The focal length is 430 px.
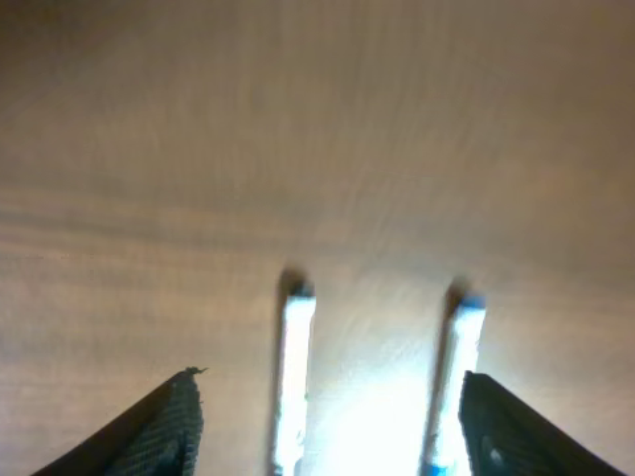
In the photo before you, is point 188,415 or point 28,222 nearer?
point 188,415

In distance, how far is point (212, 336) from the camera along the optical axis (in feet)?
0.80

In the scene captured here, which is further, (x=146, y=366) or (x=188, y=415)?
(x=146, y=366)

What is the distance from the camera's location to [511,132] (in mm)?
257

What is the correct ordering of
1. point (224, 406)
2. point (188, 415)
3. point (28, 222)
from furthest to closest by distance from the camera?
point (224, 406), point (28, 222), point (188, 415)

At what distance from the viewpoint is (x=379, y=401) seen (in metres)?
0.26

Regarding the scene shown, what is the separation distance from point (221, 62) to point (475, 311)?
0.20 meters

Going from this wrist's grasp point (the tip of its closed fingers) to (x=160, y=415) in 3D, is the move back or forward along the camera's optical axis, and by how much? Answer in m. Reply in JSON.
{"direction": "back", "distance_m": 0.021}

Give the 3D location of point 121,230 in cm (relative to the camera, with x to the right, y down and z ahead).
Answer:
(-10.5, -0.4, 23.2)

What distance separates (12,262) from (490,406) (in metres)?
0.24

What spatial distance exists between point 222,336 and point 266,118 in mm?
124

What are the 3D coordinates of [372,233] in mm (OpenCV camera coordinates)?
(32, -3, 251)

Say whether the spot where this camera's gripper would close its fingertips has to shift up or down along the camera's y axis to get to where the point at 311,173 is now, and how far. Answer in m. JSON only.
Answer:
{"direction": "up", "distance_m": 0.071}

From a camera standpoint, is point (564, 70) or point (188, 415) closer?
point (188, 415)

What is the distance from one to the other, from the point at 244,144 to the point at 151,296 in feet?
0.32

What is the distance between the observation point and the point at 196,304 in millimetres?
241

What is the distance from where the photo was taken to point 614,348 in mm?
281

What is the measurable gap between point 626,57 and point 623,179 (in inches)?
3.03

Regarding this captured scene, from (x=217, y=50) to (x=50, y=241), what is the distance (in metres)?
0.13

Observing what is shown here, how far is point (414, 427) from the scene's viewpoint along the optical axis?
0.27 meters

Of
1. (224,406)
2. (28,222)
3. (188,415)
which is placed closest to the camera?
(188,415)

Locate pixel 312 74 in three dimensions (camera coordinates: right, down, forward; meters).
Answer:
(-0.002, -0.091, 0.238)

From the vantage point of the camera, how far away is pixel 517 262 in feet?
0.87

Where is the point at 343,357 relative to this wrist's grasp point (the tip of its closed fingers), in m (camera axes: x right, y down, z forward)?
(0.012, 0.037, 0.161)

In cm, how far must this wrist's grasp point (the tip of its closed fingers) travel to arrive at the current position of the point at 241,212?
16.0

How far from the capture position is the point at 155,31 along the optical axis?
22.6 cm

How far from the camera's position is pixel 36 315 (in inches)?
9.08
